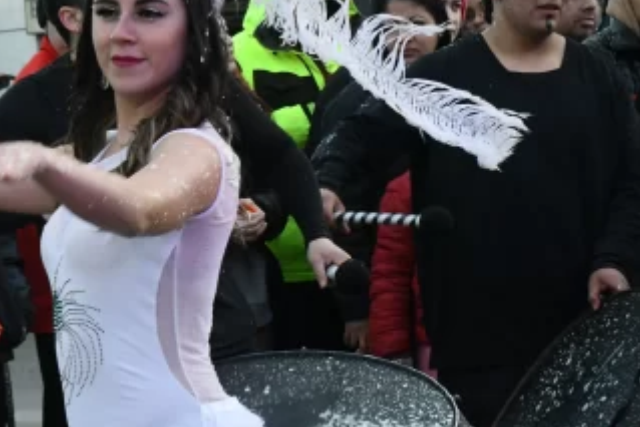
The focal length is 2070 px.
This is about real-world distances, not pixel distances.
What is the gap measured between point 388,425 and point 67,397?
1235mm

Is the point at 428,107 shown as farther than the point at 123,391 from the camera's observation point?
Yes

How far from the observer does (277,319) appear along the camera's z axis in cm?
720

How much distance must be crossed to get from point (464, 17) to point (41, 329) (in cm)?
318

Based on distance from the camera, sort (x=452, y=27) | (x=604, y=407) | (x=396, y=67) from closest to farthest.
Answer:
(x=604, y=407)
(x=396, y=67)
(x=452, y=27)

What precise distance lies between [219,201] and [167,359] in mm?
305

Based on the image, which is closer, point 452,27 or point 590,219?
point 590,219

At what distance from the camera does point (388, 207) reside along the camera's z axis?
7.39 m

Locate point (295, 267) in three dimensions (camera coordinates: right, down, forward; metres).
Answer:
(-0.08, 0.19, 7.13)

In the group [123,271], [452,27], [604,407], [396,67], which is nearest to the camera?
[123,271]

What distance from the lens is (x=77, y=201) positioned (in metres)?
3.25

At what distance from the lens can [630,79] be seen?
7.13 m

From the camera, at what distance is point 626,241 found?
19.4ft

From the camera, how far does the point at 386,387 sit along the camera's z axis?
4.99 meters

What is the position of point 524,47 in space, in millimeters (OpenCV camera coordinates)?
(589, -480, 6059)

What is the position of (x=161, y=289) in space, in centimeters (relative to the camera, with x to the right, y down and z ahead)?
(-28, 14, 372)

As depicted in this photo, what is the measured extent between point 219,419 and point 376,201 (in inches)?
119

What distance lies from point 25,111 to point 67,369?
1.81m

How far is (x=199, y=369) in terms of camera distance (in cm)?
379

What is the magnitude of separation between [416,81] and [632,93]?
119 centimetres

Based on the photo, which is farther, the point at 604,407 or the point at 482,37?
the point at 482,37

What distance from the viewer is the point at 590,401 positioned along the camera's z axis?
5.26 metres

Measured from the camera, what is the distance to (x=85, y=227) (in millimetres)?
3752
